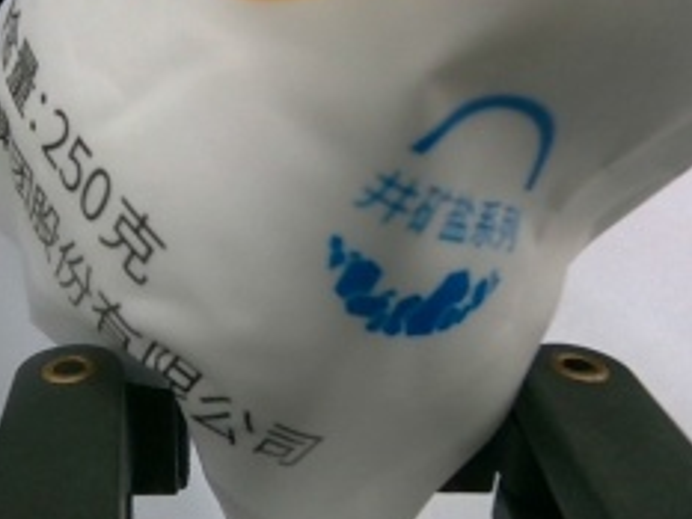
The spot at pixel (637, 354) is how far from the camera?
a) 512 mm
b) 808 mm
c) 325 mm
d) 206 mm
d
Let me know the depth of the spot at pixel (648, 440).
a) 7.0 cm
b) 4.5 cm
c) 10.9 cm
a
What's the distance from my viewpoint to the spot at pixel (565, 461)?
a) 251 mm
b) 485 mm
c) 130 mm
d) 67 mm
d
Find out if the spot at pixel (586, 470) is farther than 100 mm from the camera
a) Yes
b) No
b
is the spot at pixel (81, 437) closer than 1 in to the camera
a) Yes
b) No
b
